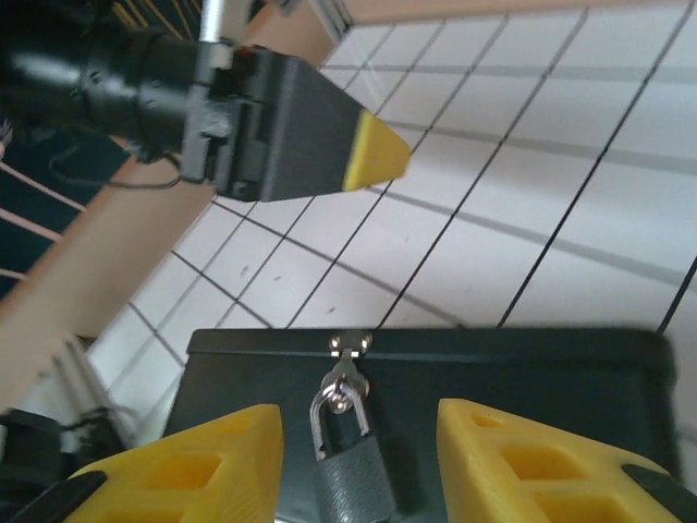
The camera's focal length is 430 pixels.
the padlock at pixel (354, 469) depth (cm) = 16.4
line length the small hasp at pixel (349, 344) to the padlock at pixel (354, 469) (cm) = 5.5
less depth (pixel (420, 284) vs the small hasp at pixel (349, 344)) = small hasp at pixel (349, 344)
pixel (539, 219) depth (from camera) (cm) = 38.8
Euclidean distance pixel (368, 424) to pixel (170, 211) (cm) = 65.3
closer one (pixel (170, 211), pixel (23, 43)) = pixel (23, 43)
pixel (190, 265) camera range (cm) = 62.9
